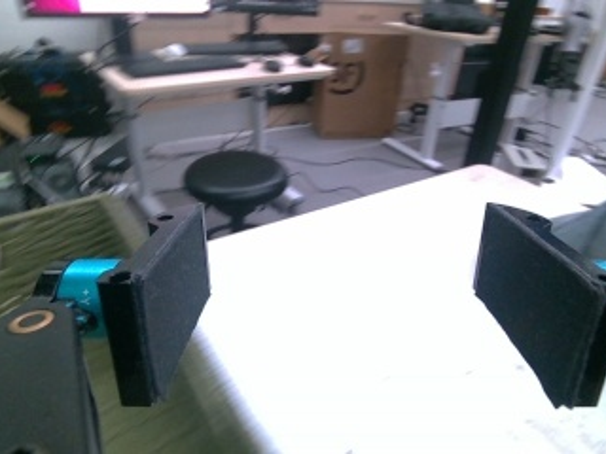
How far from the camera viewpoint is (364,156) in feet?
8.181

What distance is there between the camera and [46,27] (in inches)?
95.55

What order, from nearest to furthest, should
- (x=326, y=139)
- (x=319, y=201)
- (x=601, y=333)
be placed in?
(x=601, y=333)
(x=319, y=201)
(x=326, y=139)

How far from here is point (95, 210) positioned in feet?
1.109

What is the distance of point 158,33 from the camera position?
222.3 centimetres

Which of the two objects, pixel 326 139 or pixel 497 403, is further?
pixel 326 139

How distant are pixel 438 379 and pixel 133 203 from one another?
1779mm

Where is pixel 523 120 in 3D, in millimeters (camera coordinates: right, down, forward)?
(1549, -751, 2854)

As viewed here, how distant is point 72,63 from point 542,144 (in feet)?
9.482

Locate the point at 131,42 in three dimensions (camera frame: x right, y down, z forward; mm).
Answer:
(-638, -689, 1529)

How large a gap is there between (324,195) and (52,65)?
1653mm

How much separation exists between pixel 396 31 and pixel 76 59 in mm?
1815

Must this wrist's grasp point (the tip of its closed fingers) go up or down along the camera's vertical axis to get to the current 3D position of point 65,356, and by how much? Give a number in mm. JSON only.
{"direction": "down", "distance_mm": 17}

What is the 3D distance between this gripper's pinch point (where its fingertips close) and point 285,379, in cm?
26.2

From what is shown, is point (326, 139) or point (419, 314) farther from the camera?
point (326, 139)

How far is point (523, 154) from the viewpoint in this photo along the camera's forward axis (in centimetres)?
212.5

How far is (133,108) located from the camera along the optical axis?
1621 millimetres

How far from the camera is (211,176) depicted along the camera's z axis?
46.76 inches

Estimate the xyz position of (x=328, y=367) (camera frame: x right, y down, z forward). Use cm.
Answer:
(2.2, 12.1, 35.2)

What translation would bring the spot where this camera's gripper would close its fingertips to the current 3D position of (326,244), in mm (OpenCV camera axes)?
(19, 20, 400)

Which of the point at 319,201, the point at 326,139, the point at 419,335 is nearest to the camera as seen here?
the point at 419,335

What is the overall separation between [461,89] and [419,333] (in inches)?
92.87

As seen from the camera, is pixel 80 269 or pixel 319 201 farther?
pixel 319 201

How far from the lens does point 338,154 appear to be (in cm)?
251.4

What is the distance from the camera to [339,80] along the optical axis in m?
2.539

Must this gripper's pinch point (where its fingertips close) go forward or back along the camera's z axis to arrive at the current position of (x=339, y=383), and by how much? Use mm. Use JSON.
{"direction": "forward", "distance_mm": 229}

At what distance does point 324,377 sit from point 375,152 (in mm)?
2338
